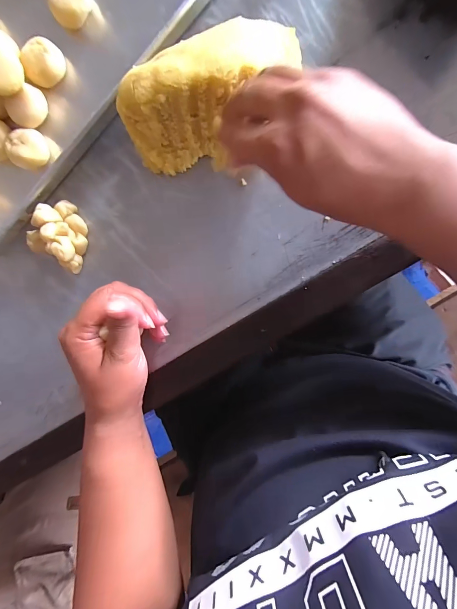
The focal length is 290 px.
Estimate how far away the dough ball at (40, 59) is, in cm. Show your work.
Opposite edges: (43, 37), (43, 88)
Physical size ≈ 5.1 cm
Size in pixels = 88 - 37 = 51 px
Distance from the camera = focal length * physical size / size in pixels = 290 * 5.1 / 51 = 29.0 cm
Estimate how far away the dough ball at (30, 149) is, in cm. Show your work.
Opposite edges: (5, 149), (49, 149)
Physical size ≈ 4.6 cm
Size in pixels = 49 - 5 = 44 px
Distance from the camera = focal length * physical size / size in pixels = 290 * 4.6 / 44 = 30.3 cm
